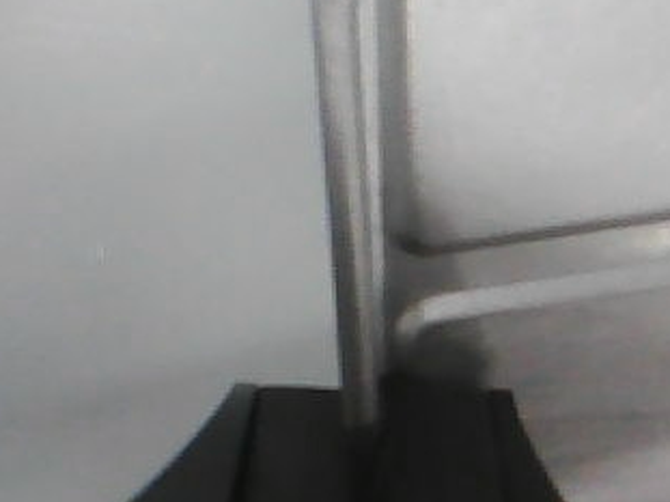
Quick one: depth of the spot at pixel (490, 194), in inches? around 5 in
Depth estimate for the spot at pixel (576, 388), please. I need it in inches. around 5 in
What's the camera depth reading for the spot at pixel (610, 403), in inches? around 5 in
